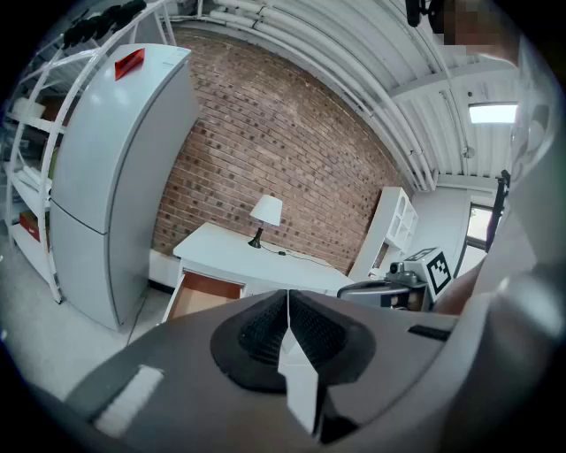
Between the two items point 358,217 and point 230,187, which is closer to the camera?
point 230,187

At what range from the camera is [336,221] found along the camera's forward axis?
143.9cm

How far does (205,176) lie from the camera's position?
0.899 m

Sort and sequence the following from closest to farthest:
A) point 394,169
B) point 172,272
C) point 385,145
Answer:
point 172,272 → point 385,145 → point 394,169

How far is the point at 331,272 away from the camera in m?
1.090

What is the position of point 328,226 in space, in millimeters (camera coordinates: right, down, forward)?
(465, 13, 1409)

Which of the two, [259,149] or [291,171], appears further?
[291,171]

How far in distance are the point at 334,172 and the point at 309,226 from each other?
0.637m

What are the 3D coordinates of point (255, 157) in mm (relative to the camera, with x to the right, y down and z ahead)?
(-248, -544, 1002)

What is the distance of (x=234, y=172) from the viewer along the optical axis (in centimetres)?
97.1

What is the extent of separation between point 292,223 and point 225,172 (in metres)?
0.722

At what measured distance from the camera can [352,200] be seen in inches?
57.89

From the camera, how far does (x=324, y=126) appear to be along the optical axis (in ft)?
3.783

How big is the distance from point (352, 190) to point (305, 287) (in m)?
1.272

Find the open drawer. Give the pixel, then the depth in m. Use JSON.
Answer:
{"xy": [204, 294], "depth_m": 0.583}

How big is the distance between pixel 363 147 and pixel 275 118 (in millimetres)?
1144

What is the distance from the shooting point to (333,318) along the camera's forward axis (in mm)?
63

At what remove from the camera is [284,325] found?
0.095 meters
